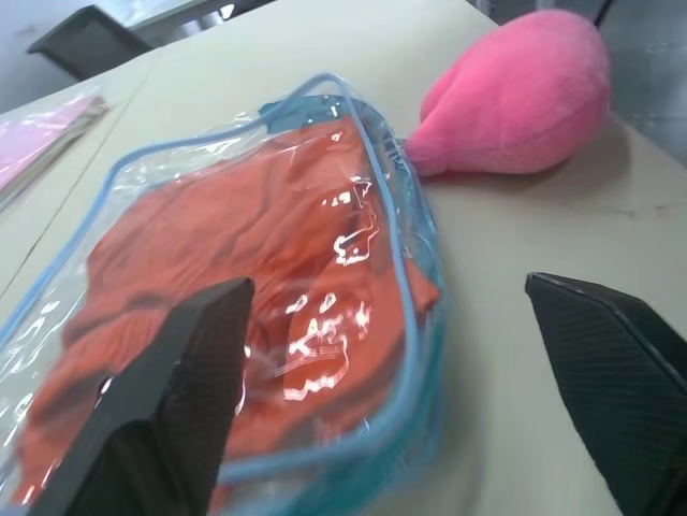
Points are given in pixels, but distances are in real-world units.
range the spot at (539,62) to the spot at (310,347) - 14.2cm.
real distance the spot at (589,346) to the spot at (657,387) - 1.4cm.
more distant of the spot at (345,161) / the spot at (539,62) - The spot at (345,161).
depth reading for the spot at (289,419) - 12.4cm.
